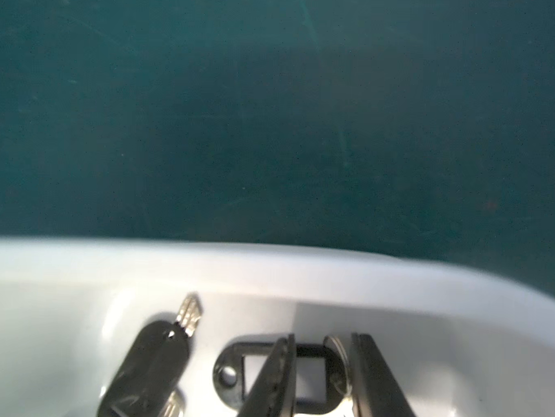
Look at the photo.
How much depth separates the black-tagged key near column 147, row 376 from pixel column 32, row 24?
Answer: Pixel column 32, row 24 sits 1 inch further back.
Please tell me whether the black-framed tag near column 236, row 357 or pixel column 49, row 231 is farther from the camera.
Answer: Probably pixel column 49, row 231.
Which one is more distant from the lens: pixel column 21, row 173 or pixel column 398, row 11?
Answer: Pixel column 21, row 173 is more distant.
In this picture, how far from the camera is pixel column 88, row 124?
Answer: Somewhere near 5 inches.
Tell me: pixel column 489, row 215 or pixel column 121, row 36, which is nearer the camera?
Answer: The closer one is pixel column 489, row 215.
